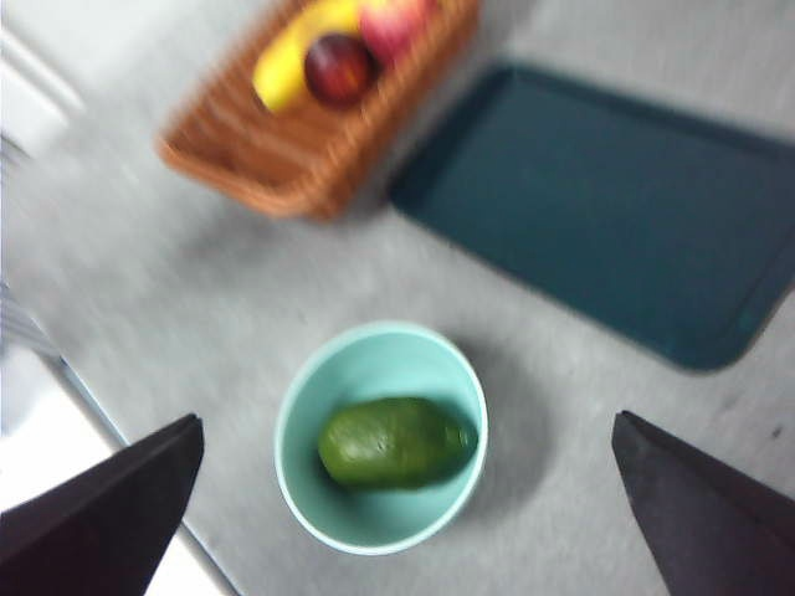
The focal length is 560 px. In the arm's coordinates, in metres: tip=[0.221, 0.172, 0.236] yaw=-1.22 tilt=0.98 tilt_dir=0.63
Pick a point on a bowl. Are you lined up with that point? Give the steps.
Bowl: at (377, 360)
Spot straight below the gripper: (562, 555)
Offset right in the image: about -0.090 m
Offset up in the image: about 0.107 m
Image right, in the arm's axes = (cos(yaw), sin(yaw)) = (cos(-1.22), sin(-1.22)) = (0.344, -0.939)
Image up, in the arm's axes = (-sin(yaw), cos(yaw)) = (0.939, 0.344)
Move = offset right * image right + offset up * image up = -0.090 * (0.344, -0.939) + 0.107 * (0.939, 0.344) = (0.070, 0.121) m
Target = tip + move = (0.221, 0.172) + (0.070, 0.121) = (0.291, 0.293) m
Distance to move = sqrt(0.070^2 + 0.121^2) = 0.140 m
Lined up (within 0.02 m)? 0.140 >= 0.02, so no
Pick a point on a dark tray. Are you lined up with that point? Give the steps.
Dark tray: at (639, 211)
Spot straight below the gripper: (562, 555)
Offset right in the image: about 0.078 m
Offset up in the image: about 0.195 m
Image right, in the arm's axes = (cos(yaw), sin(yaw)) = (cos(-1.22), sin(-1.22)) = (0.344, -0.939)
Image up, in the arm's axes = (-sin(yaw), cos(yaw)) = (0.939, 0.344)
Move = offset right * image right + offset up * image up = 0.078 * (0.344, -0.939) + 0.195 * (0.939, 0.344) = (0.210, -0.006) m
Target = tip + move = (0.221, 0.172) + (0.210, -0.006) = (0.431, 0.166) m
Distance to move = sqrt(0.210^2 + (-0.006)^2) = 0.210 m
Lined up (within 0.02 m)? 0.210 >= 0.02, so no
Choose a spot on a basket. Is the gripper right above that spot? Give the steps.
Basket: at (296, 162)
Spot straight below the gripper: (562, 555)
Offset right in the image: about -0.177 m
Offset up in the image: about 0.315 m
Image right, in the arm's axes = (cos(yaw), sin(yaw)) = (cos(-1.22), sin(-1.22)) = (0.344, -0.939)
Image up, in the arm's axes = (-sin(yaw), cos(yaw)) = (0.939, 0.344)
Move = offset right * image right + offset up * image up = -0.177 * (0.344, -0.939) + 0.315 * (0.939, 0.344) = (0.235, 0.275) m
Target = tip + move = (0.221, 0.172) + (0.235, 0.275) = (0.456, 0.447) m
Distance to move = sqrt(0.235^2 + 0.275^2) = 0.362 m
Lined up (within 0.02 m)? 0.362 >= 0.02, so no
